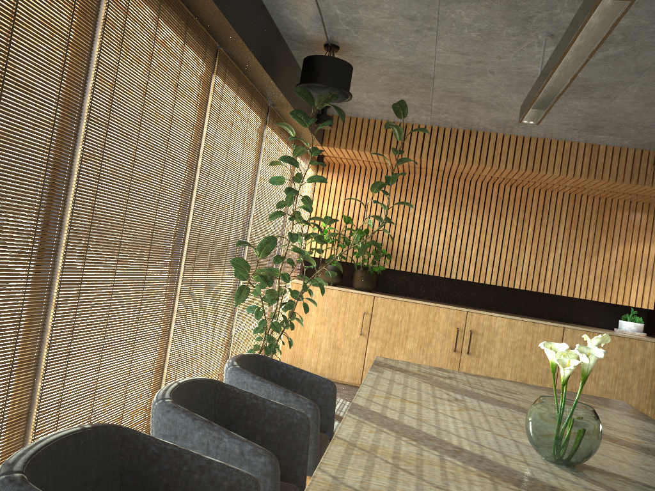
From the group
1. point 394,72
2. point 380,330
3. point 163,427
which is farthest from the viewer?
point 380,330

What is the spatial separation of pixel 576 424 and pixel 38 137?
8.35ft

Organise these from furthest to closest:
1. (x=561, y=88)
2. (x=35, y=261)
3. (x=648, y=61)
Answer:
(x=648, y=61)
(x=561, y=88)
(x=35, y=261)

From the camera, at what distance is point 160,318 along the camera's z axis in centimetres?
400

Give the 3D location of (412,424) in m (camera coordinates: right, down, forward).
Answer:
(0.38, 0.81, 2.56)

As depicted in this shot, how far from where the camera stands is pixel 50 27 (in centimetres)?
249

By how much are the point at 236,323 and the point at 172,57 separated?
2.93 metres

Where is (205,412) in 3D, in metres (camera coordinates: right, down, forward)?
(-0.59, 0.81, 2.77)

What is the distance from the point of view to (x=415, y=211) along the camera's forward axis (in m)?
8.44

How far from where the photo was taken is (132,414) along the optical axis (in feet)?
12.4

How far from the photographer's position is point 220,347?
536cm

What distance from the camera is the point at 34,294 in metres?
2.64

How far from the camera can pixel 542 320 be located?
24.5 feet

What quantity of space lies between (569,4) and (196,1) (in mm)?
2399

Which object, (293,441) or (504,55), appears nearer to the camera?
(293,441)

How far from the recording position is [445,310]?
750cm

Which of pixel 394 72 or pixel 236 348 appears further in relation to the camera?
pixel 236 348

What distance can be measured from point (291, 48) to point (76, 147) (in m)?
2.94

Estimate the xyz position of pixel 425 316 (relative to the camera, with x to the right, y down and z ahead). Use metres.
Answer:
(1.30, 0.94, 7.54)

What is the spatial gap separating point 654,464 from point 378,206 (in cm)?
605

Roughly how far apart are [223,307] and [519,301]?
454 centimetres

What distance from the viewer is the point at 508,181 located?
7861 millimetres

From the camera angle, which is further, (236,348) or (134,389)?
(236,348)
